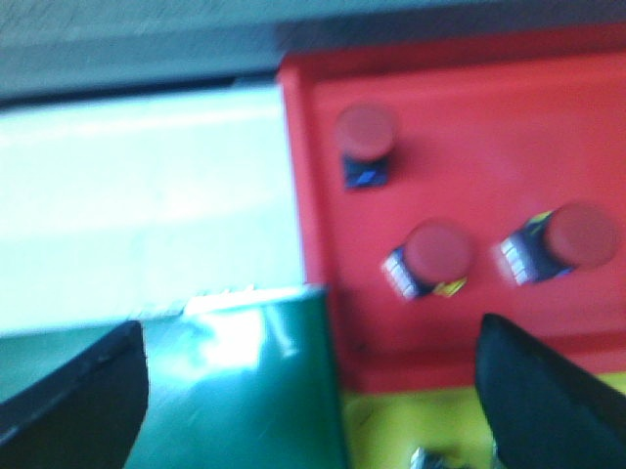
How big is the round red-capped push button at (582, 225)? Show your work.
Physical size ~ 3.6 cm
Endpoints: (582, 202), (582, 267)
Size in the image = 267 - 202 = 65 px
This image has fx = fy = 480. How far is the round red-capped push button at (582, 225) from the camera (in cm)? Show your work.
Distance = focal length * physical size / size in the image = 480 * 3.6 / 65 = 26.6 cm
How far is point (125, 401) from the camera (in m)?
0.100
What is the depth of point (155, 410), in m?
0.259
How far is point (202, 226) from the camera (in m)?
0.353
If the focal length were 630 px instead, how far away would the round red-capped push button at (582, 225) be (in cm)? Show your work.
Distance = focal length * physical size / size in the image = 630 * 3.6 / 65 = 34.9 cm
